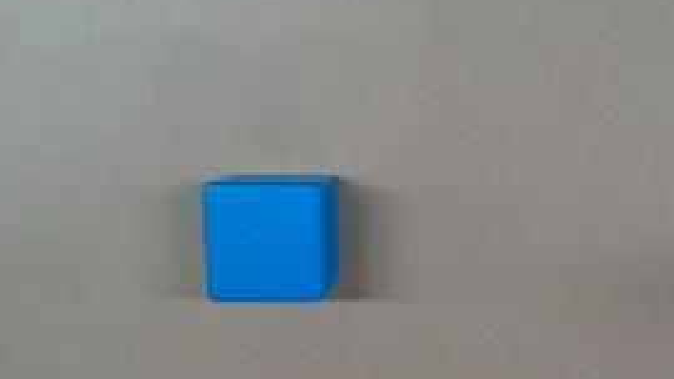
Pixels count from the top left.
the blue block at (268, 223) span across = 5.4 cm
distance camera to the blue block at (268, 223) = 39.4 cm
